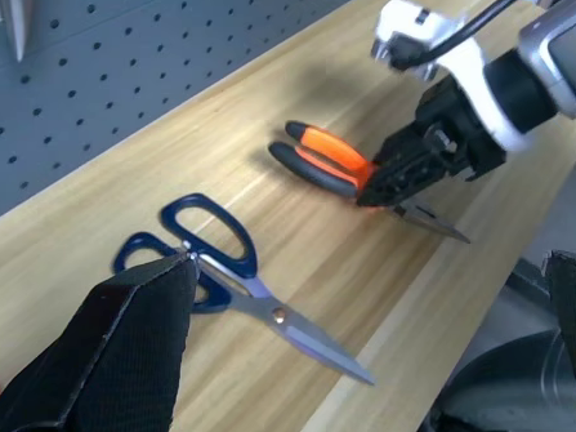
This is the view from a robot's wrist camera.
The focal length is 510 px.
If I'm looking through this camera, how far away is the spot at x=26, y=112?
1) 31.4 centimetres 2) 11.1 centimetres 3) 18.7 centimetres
1) 31.4 centimetres
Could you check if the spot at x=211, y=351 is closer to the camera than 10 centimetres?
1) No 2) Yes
1) No
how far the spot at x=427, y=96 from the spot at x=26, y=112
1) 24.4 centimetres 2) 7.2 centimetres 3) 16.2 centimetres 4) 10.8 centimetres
1) 24.4 centimetres
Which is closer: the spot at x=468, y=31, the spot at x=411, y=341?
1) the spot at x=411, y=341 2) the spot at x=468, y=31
2) the spot at x=468, y=31
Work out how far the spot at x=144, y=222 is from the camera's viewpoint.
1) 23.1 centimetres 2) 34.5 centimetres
2) 34.5 centimetres
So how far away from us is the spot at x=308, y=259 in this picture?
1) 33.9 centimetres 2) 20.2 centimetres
1) 33.9 centimetres
